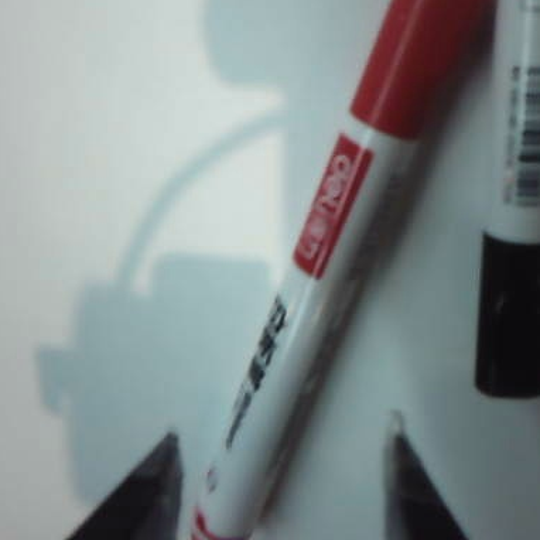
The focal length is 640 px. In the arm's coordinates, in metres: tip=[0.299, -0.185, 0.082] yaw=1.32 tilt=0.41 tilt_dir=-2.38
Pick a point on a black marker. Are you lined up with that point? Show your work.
Black marker: at (525, 144)
Going straight down, the gripper lands at: (385, 313)
Offset right in the picture ≈ 0.026 m
Offset up in the picture ≈ 0.042 m
Picture right, in the arm's axes = (cos(yaw), sin(yaw)) = (cos(1.32), sin(1.32)) = (0.248, 0.969)
Picture up, in the arm's axes = (-sin(yaw), cos(yaw)) = (-0.969, 0.248)
Move = offset right · picture right + offset up · picture up = 0.026 · (0.248, 0.969) + 0.042 · (-0.969, 0.248) = (-0.034, 0.036) m
Target = tip + move = (0.299, -0.185) + (-0.034, 0.036) = (0.265, -0.149) m
Length of the move = √((-0.034)² + 0.036²) = 0.050 m
Lined up (within 0.02 m)? 0.050 ≥ 0.02, so no
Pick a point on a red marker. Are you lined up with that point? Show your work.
Red marker: at (348, 216)
Going straight down, the gripper lands at: (385, 313)
Offset right in the picture ≈ -0.005 m
Offset up in the picture ≈ 0.026 m
Picture right, in the arm's axes = (cos(yaw), sin(yaw)) = (cos(1.32), sin(1.32)) = (0.248, 0.969)
Picture up, in the arm's axes = (-sin(yaw), cos(yaw)) = (-0.969, 0.248)
Move = offset right · picture right + offset up · picture up = -0.005 · (0.248, 0.969) + 0.026 · (-0.969, 0.248) = (-0.026, 0.002) m
Target = tip + move = (0.299, -0.185) + (-0.026, 0.002) = (0.273, -0.183) m
Length of the move = √((-0.026)² + 0.002²) = 0.026 m
Lined up (within 0.02 m)? 0.026 ≥ 0.02, so no
